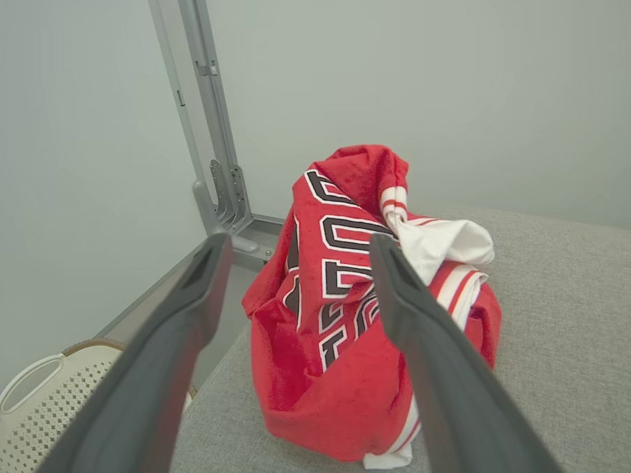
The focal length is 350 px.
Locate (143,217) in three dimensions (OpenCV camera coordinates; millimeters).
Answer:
(-365, -41, 701)

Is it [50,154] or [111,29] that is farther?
[111,29]

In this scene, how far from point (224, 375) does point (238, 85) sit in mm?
716

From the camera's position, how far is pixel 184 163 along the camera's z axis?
77.9 cm

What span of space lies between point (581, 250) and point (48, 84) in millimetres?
732

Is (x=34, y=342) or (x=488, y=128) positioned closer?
(x=34, y=342)

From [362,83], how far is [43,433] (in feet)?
2.76

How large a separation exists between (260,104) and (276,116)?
0.05 metres

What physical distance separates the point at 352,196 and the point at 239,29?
0.67 meters

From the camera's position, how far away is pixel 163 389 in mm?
62

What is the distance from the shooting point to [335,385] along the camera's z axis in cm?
18.1

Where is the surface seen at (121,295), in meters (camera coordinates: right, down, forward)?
(-0.404, 0.123, 0.685)

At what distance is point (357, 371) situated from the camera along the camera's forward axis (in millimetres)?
185

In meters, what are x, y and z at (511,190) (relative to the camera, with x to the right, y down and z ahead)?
(0.385, -0.091, 0.694)

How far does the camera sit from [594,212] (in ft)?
2.16

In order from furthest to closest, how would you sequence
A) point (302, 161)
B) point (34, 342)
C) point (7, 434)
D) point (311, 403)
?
point (302, 161)
point (34, 342)
point (7, 434)
point (311, 403)

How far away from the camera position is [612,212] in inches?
25.34

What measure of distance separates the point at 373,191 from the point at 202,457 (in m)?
0.22

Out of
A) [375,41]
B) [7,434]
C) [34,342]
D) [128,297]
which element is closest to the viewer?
[7,434]

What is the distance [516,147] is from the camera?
64.7cm

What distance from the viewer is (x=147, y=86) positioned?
0.65 m

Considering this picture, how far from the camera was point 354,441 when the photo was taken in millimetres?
177

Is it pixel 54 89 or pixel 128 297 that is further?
pixel 128 297
